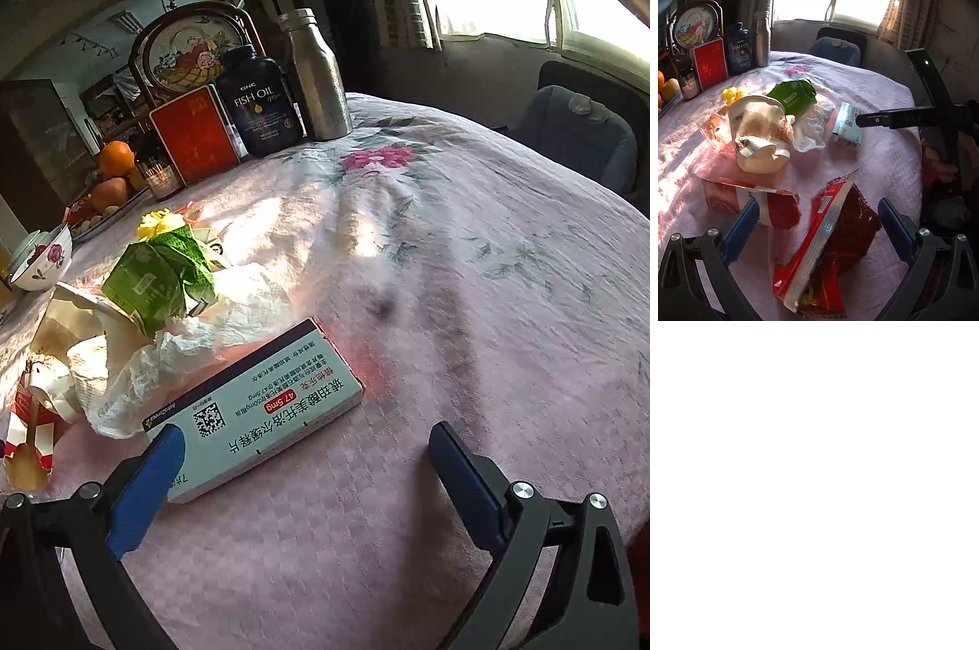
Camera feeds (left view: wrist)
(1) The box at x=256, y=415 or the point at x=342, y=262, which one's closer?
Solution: box at x=256, y=415
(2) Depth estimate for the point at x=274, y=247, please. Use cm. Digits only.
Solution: 23.1
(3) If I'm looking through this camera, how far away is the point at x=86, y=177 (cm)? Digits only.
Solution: 204.7
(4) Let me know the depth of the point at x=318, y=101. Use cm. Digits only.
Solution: 35.3
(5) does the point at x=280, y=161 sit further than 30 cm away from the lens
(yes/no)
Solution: yes
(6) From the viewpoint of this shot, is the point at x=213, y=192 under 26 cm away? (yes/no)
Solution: no
